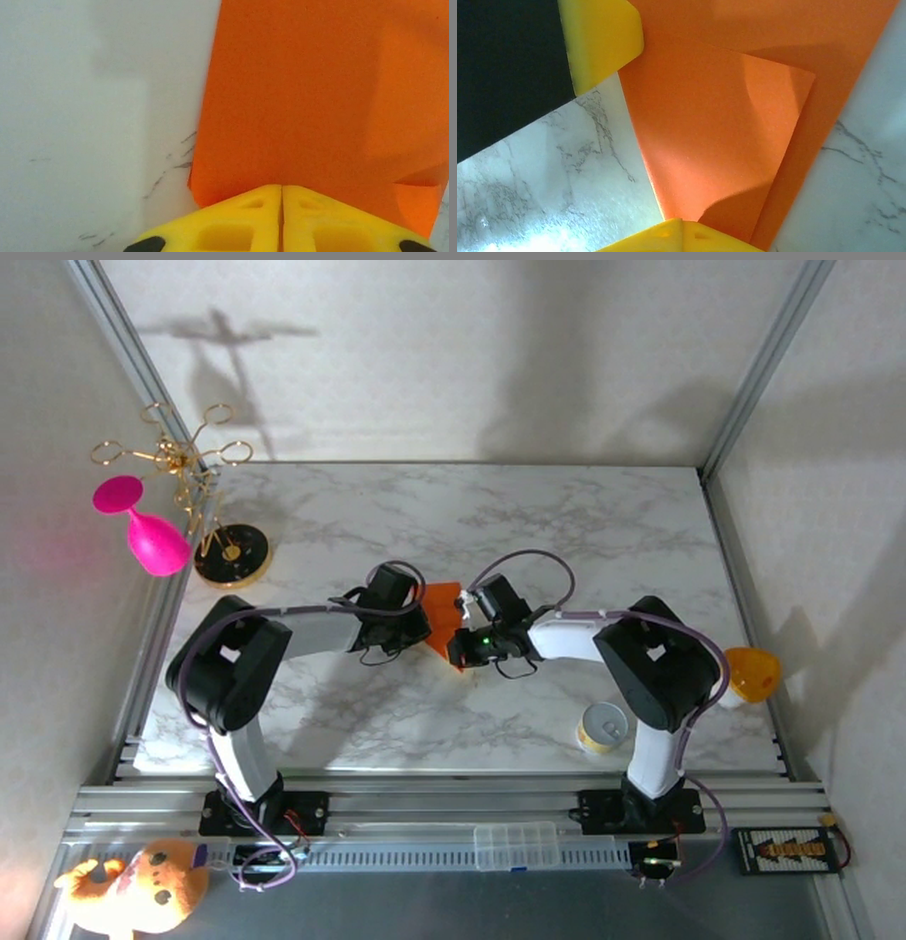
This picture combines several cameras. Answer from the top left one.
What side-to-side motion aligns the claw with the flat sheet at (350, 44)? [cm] right by 1.9
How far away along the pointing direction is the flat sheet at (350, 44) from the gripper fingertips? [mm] 24
